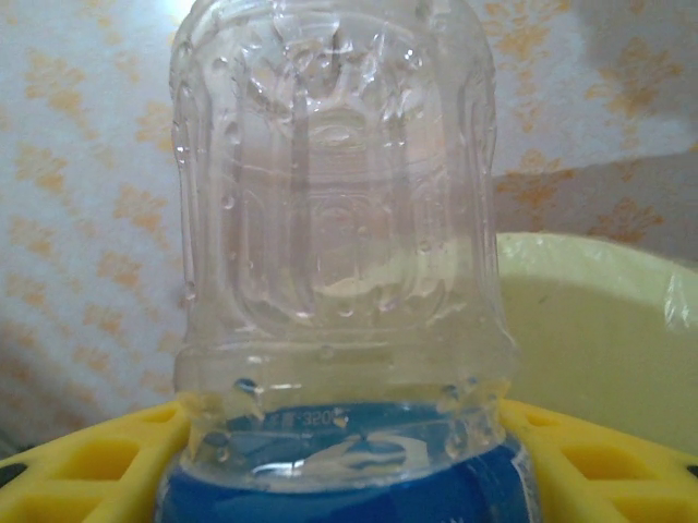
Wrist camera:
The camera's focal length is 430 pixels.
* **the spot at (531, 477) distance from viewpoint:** 0.071 metres
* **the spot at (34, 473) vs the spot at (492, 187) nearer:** the spot at (34, 473)
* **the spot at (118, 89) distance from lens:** 0.345 metres
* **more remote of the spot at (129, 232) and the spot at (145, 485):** the spot at (129, 232)
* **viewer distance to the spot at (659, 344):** 0.245 metres
